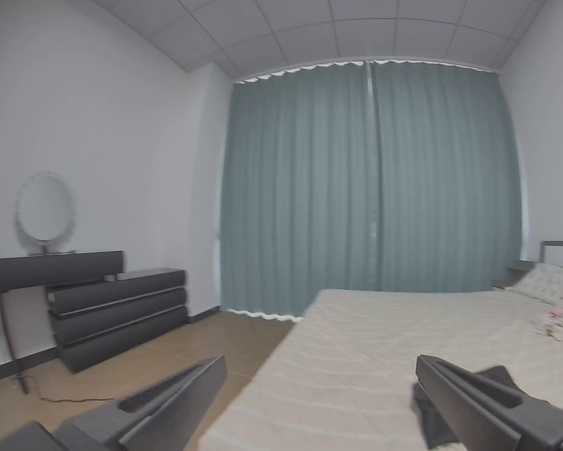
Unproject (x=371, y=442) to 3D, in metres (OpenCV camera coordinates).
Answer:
(0.148, 0.391, 0.227)

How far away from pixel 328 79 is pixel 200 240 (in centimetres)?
224.8

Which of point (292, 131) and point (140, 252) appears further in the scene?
point (292, 131)

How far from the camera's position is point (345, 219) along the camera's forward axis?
193.7 cm

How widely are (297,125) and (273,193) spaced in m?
0.781

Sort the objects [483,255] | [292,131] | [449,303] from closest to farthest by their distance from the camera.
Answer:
1. [449,303]
2. [483,255]
3. [292,131]

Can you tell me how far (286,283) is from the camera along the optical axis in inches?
82.49

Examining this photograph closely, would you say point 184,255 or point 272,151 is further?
point 272,151

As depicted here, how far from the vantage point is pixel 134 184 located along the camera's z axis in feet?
5.725

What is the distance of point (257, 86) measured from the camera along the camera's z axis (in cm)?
243.4

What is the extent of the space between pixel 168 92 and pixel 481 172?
10.809ft

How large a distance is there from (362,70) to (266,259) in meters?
2.389

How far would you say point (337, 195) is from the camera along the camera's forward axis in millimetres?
1981

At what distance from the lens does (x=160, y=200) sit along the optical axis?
203.0 cm

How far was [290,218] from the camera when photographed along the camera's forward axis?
83.95 inches

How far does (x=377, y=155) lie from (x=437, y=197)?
0.704m

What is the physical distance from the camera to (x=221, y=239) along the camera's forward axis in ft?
7.812

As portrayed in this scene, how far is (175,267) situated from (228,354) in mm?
1083

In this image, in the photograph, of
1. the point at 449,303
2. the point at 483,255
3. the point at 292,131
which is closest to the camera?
the point at 449,303

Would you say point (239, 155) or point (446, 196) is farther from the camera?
point (239, 155)

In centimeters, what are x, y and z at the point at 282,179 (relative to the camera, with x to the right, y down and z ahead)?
(0.7, -47.6, 219.7)

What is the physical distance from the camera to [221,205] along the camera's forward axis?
2.426 meters

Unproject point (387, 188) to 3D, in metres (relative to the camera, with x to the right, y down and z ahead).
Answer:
(0.986, -0.377, 1.808)
